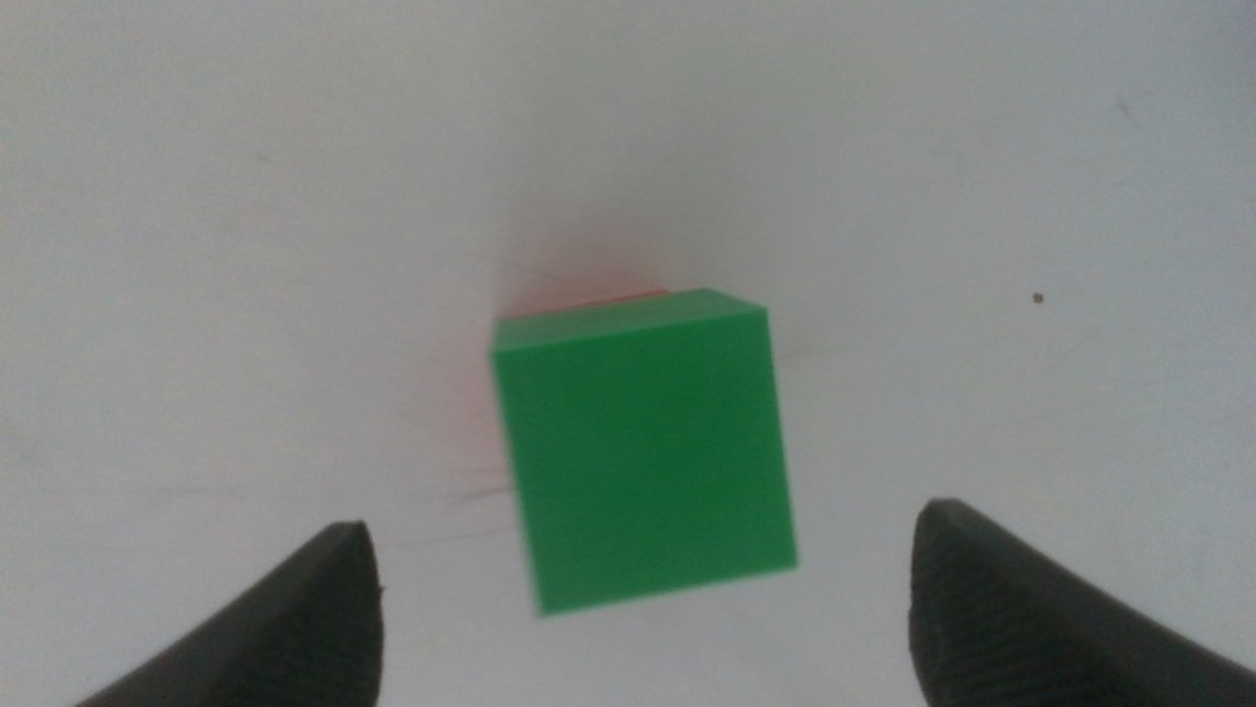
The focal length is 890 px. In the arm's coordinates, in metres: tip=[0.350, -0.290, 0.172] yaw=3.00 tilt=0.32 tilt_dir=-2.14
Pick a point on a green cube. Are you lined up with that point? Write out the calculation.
Green cube: pixel (646, 452)
Where the gripper would land: (630, 503)
Error right in the picture ≈ 0.003 m
Error up in the picture ≈ 0.008 m
Picture right, in the arm's axes = (cos(yaw), sin(yaw)) = (cos(3.00), sin(3.00)) = (-0.990, 0.141)
Picture up, in the arm's axes = (-sin(yaw), cos(yaw)) = (-0.141, -0.990)
Move = error right · picture right + error up · picture up = 0.003 · (-0.990, 0.141) + 0.008 · (-0.141, -0.990) = (-0.004, -0.007) m
New position = tip + move = (0.350, -0.290) + (-0.004, -0.007) = (0.346, -0.297) m
Length of the move = √((-0.004)² + (-0.007)²) = 0.008 m
Lined up (within 0.02 m)? 0.008 < 0.02, so yes
